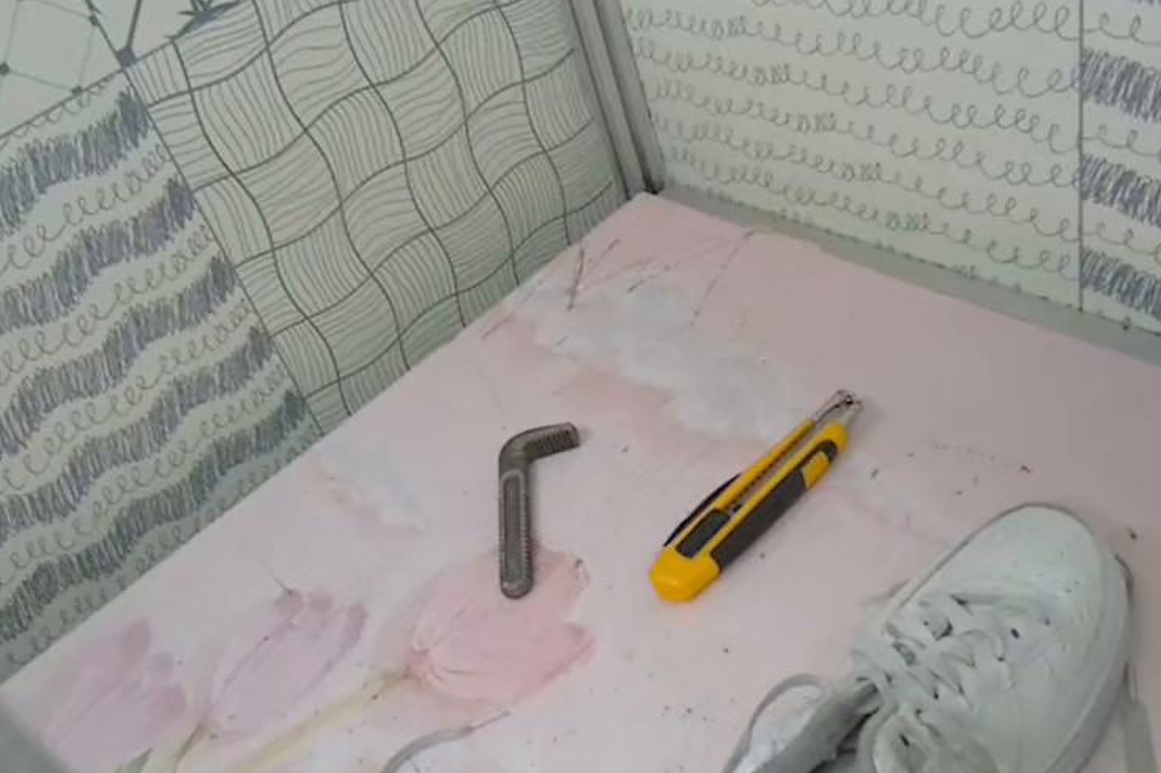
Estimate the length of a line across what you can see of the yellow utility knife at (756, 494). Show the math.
Physical size ≈ 15.6 cm
Edges: (656, 588), (859, 400)
Size in the image = √((859 - 656)² + (588 - 400)²) = 277 px
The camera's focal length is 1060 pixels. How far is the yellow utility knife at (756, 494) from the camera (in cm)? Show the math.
Distance from the camera = focal length · physical size / size in the image = 1060 · 15.6 / 277 = 59.7 cm
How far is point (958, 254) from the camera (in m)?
0.680
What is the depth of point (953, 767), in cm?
35.2
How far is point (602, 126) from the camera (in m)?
0.879
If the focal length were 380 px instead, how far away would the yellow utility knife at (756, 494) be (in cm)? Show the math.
Distance from the camera = focal length · physical size / size in the image = 380 · 15.6 / 277 = 21.4 cm
